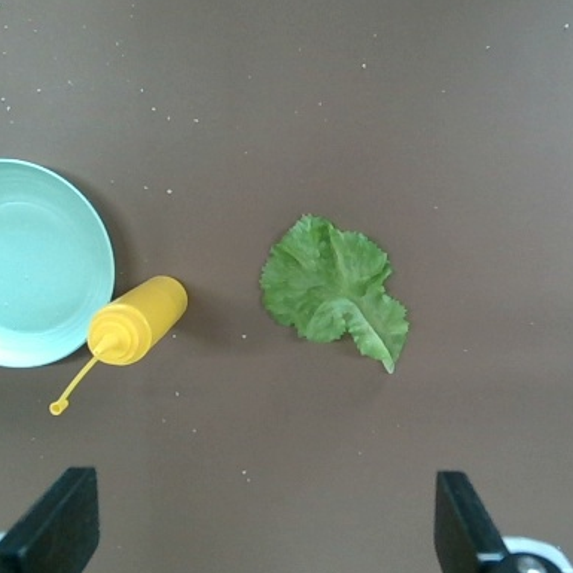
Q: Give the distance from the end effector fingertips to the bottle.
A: 11.1 in.
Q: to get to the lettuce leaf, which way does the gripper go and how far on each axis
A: Right 1.1 in, up 0.7 in, forward 15.4 in.
